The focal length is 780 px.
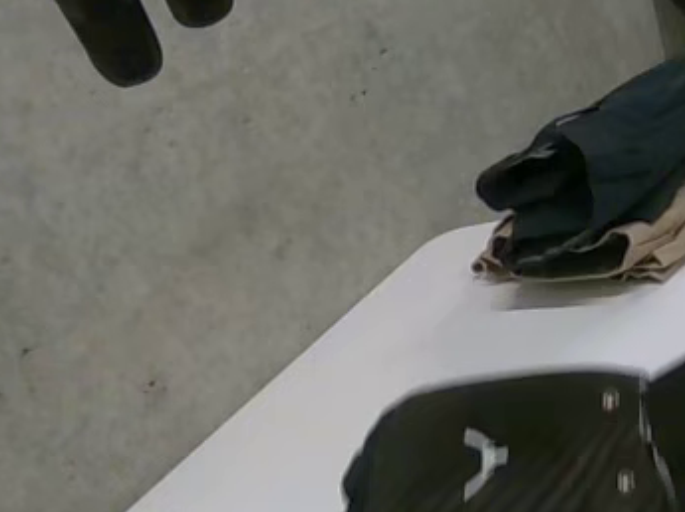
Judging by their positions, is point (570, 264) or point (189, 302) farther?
point (189, 302)

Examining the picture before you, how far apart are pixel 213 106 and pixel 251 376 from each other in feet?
0.935

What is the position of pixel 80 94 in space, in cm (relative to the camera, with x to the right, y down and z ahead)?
(-23.8, -14.9, 73.9)

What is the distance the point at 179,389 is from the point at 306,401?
126 millimetres

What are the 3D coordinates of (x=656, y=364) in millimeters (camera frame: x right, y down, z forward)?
(212, 74, 509)

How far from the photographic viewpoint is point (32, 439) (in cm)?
67.7

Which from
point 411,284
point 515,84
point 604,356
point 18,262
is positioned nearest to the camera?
point 604,356

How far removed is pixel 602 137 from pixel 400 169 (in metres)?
0.460

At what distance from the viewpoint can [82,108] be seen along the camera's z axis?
2.425ft

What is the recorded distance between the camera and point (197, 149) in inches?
32.11

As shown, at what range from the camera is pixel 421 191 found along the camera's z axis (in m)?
1.040

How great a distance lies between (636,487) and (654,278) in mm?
431

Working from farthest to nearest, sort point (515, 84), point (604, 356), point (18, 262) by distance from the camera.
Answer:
point (515, 84) > point (18, 262) > point (604, 356)

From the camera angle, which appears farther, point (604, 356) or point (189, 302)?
point (189, 302)

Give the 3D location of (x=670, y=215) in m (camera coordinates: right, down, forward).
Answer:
(0.264, -0.033, 0.604)

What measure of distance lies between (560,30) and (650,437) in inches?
48.32

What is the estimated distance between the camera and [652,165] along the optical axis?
0.578m

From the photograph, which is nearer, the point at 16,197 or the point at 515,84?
the point at 16,197

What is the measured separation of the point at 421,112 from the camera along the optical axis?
1060 mm

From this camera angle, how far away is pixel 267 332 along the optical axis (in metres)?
0.845

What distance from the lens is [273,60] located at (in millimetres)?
896

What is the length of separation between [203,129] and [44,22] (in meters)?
0.176

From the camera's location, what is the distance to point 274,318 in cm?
85.5
